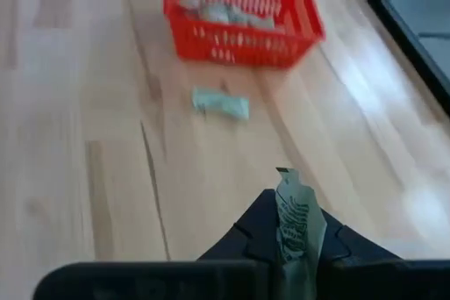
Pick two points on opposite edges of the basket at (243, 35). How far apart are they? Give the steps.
Actual size ~ 14.4 cm
Edges: (172, 34), (324, 34)
Size in the image = 324 - 172 = 152 px
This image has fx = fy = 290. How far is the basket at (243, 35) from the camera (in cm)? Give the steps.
Depth = focal length * actual size / size in the image = 290 * 14.4 / 152 = 27.5 cm
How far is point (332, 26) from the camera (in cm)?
38.8
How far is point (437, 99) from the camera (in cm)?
36.8
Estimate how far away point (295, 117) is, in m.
0.291
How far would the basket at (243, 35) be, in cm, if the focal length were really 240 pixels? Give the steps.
Depth = focal length * actual size / size in the image = 240 * 14.4 / 152 = 22.7 cm
